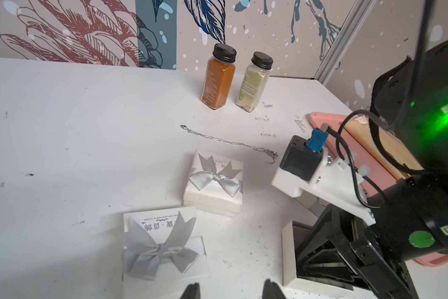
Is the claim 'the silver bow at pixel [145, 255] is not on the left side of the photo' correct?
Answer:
No.
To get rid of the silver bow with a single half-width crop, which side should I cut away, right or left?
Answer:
Left.
